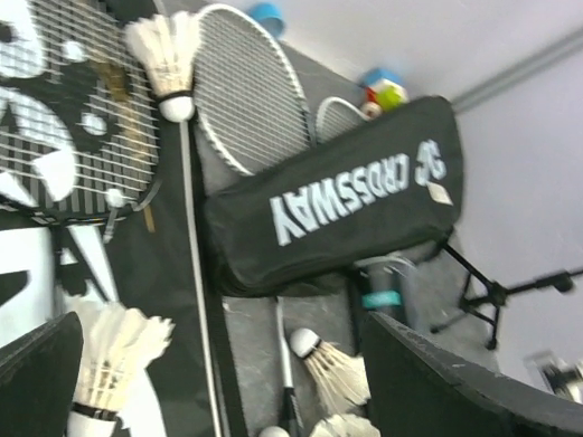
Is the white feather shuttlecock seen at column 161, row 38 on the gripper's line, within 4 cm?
nope
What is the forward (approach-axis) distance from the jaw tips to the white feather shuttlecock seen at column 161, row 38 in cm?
31.5 cm
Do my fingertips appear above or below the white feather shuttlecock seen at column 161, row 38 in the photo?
below
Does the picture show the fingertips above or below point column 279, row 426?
above
